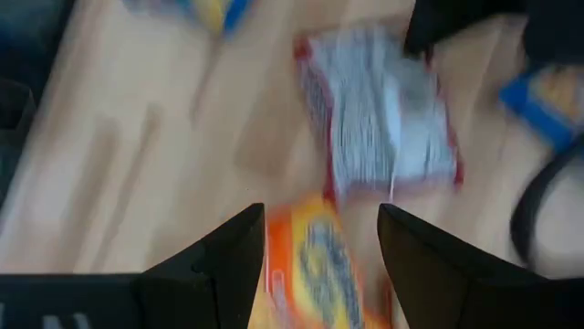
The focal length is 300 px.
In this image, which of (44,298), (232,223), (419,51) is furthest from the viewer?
(419,51)

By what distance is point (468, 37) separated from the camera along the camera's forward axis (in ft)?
0.804

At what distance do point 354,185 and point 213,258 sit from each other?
0.624ft

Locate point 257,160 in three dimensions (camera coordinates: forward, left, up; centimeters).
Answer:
(25.0, 3.2, 0.5)

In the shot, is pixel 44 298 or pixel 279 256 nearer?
pixel 44 298

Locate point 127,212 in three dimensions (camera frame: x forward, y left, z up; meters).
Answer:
(0.252, 0.146, -0.040)

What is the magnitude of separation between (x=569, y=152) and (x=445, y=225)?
0.115 metres

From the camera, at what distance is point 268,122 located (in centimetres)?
25.0

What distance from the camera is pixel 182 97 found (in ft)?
0.833

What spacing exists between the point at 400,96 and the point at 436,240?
17.8 centimetres

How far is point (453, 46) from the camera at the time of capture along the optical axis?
245 millimetres

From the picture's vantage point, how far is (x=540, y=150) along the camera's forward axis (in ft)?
0.787

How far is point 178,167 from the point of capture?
25.2 centimetres

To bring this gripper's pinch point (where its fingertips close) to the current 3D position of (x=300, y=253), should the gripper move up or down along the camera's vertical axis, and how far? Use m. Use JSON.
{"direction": "down", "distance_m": 0.046}

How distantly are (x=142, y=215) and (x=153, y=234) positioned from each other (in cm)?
1.9

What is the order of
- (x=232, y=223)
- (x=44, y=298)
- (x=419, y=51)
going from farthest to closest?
(x=419, y=51), (x=232, y=223), (x=44, y=298)

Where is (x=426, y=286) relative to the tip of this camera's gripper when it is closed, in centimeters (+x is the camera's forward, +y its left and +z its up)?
(-3.5, -2.3, -1.2)

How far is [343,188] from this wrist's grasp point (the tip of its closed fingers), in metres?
0.138

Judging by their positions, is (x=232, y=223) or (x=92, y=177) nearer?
(x=232, y=223)

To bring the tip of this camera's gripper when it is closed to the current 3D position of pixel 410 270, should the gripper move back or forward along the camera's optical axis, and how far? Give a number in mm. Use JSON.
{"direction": "back", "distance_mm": 27}

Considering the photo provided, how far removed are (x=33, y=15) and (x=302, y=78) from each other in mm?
246

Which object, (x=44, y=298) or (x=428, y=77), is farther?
(x=428, y=77)

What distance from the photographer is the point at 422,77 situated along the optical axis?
232mm

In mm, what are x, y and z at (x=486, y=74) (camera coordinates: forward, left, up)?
(243, -160, 77)

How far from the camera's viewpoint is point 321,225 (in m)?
0.219

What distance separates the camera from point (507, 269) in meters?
0.060

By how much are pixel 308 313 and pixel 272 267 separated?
0.041m
